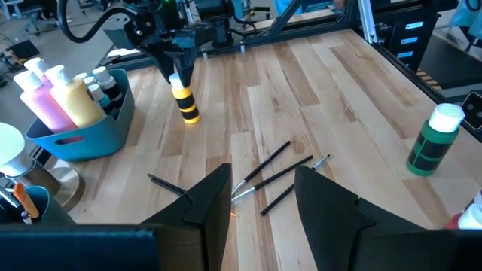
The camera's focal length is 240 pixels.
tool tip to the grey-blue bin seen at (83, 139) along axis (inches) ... 11.2
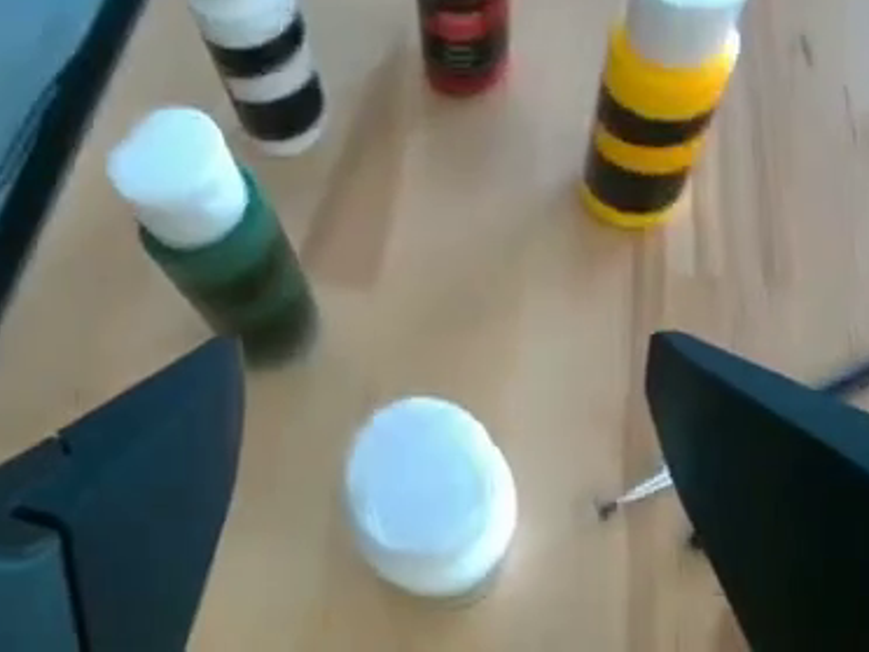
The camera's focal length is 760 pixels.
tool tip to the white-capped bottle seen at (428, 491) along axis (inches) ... 0.4
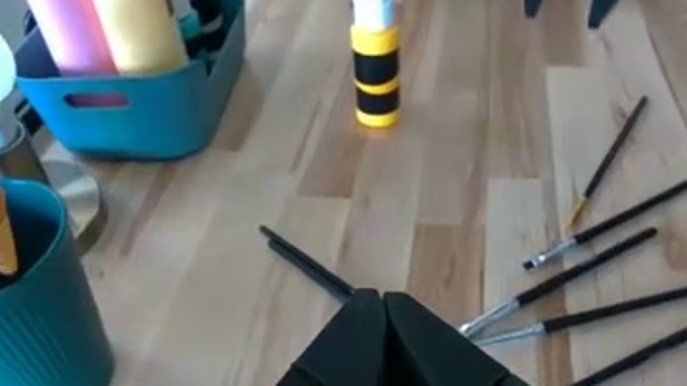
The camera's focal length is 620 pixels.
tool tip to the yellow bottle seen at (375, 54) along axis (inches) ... 13.6
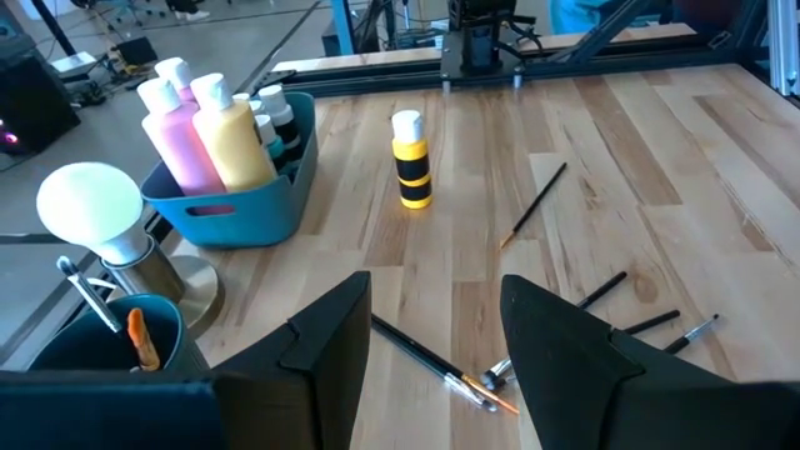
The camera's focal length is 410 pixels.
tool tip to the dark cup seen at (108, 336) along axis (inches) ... 4.1
